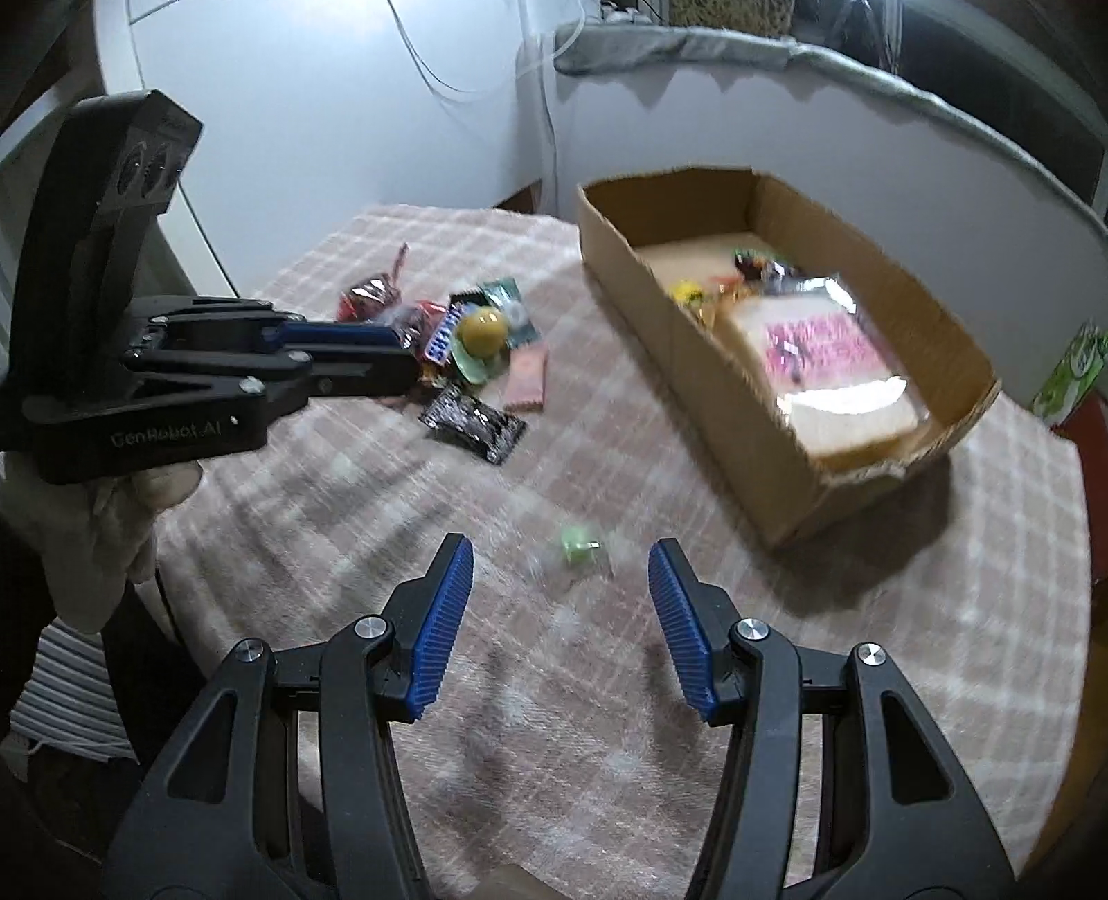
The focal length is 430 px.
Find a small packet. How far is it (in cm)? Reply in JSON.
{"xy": [490, 433], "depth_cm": 21.3}
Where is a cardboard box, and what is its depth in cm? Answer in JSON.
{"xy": [651, 232], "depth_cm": 30.0}
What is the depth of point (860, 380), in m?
0.16
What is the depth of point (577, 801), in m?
0.11
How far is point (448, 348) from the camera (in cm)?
23.5
